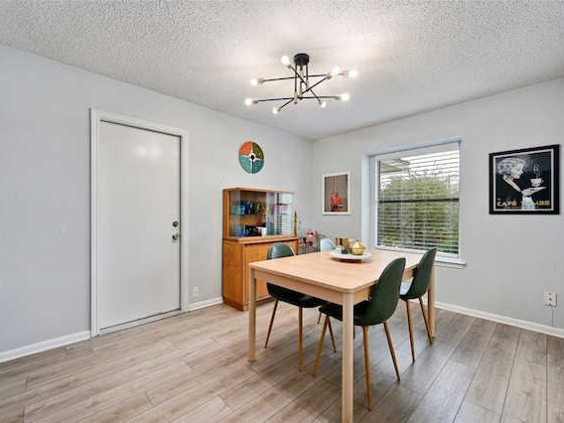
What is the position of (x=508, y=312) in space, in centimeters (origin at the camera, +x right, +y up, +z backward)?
(237, -106, -282)

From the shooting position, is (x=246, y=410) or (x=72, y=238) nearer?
(x=246, y=410)

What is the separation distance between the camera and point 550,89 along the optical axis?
2593 millimetres

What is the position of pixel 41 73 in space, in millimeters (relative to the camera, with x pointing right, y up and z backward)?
(-2030, 1157, -2141)

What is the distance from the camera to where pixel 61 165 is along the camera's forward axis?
223 cm

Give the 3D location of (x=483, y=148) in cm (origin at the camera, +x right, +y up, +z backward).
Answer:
(223, 70, -299)

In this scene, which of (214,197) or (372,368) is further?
(214,197)

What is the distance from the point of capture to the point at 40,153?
6.99 feet

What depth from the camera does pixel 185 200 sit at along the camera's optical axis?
119 inches

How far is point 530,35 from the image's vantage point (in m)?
1.92

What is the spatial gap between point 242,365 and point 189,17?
2.50 meters

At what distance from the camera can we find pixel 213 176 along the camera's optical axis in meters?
3.31

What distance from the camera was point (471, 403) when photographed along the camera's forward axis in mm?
1648

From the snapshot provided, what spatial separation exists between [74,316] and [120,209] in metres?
1.04

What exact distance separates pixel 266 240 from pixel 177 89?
79.0 inches

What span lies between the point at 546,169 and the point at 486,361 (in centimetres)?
192

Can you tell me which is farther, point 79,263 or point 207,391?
point 79,263

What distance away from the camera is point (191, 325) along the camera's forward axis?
2.69 meters

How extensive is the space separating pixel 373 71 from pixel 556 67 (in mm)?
1545

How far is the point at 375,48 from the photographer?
2054mm

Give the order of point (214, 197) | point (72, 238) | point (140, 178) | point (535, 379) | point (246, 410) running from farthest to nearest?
point (214, 197), point (140, 178), point (72, 238), point (535, 379), point (246, 410)

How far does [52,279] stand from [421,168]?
4.28 m

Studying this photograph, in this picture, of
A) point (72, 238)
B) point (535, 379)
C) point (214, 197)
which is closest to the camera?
point (535, 379)
